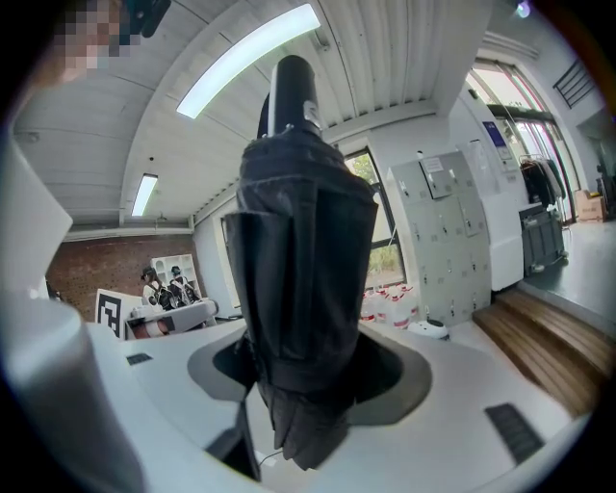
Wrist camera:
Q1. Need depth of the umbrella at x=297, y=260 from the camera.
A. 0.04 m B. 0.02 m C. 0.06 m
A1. C

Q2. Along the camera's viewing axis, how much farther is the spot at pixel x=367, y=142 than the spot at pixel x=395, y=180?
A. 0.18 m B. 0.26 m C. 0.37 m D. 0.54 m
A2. D

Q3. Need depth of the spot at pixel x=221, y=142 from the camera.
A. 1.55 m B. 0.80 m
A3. A

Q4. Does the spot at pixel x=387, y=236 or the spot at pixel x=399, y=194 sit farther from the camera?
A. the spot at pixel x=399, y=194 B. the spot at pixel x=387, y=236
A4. B

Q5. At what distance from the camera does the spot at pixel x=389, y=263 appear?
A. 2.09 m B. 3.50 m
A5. A

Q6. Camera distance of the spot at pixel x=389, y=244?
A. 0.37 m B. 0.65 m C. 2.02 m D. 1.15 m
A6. C

